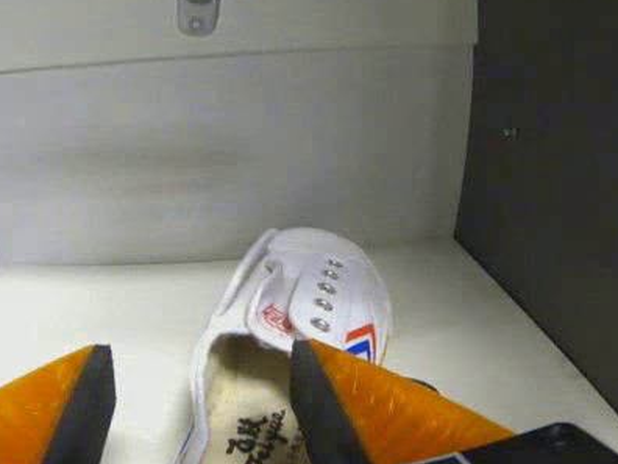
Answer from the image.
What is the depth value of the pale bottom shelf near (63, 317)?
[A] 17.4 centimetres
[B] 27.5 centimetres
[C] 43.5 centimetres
B
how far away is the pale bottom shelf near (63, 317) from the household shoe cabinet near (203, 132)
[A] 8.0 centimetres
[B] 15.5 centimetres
B
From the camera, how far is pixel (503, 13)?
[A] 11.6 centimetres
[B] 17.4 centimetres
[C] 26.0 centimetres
C
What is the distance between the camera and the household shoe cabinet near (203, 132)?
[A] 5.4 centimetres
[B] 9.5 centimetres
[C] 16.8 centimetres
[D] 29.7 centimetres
D
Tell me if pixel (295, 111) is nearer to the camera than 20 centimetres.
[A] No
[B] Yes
A
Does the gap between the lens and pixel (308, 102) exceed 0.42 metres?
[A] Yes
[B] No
B
